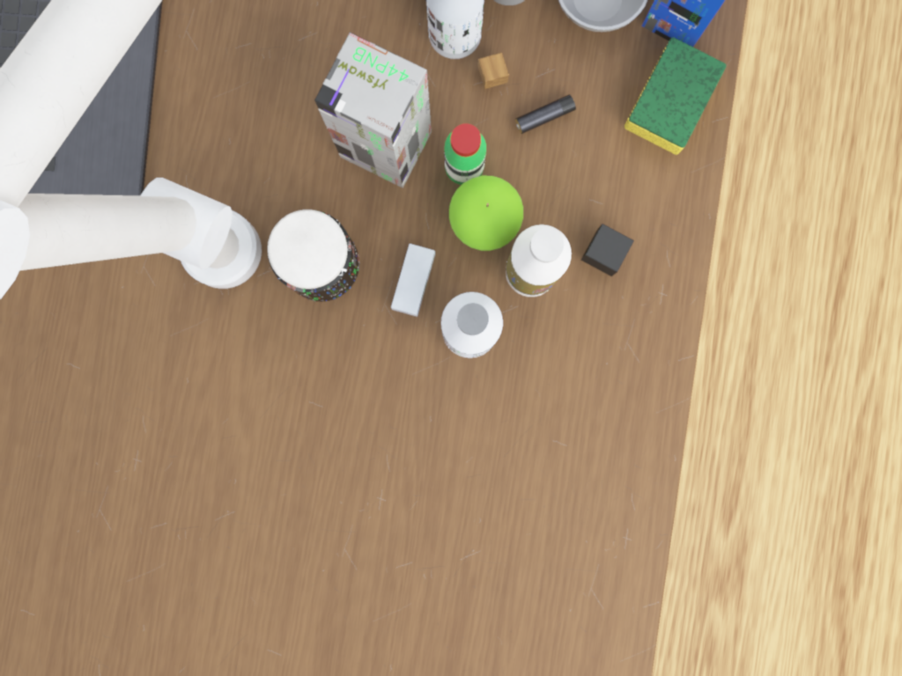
distance the spot at [30, 437] and the bottle located at [464, 153]
Give it in m. Number only.
Answer: 0.556
How far back from the lens is the spot at [112, 224] (m)? Number only.
Answer: 0.678
Which is the far one, the box located at [376, 109] or the block located at [413, 280]?
Answer: block
what depth is the spot at [327, 328] at
Give it in m. Number only.
Answer: 1.034
